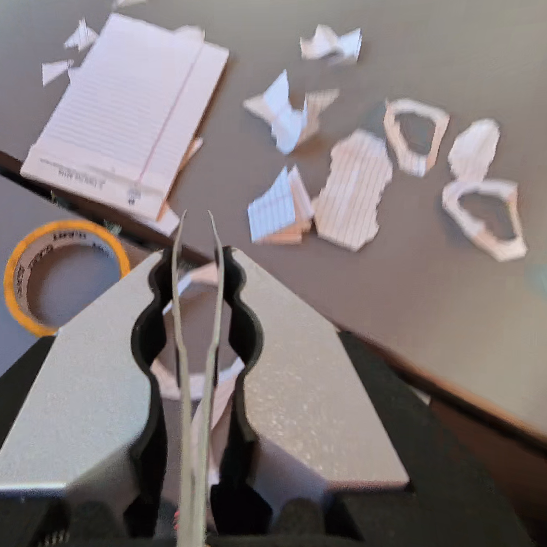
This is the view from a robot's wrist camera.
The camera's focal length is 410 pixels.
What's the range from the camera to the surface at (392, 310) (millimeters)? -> 372
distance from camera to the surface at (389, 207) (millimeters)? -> 409
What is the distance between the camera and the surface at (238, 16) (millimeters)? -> 452
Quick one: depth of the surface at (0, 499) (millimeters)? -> 55
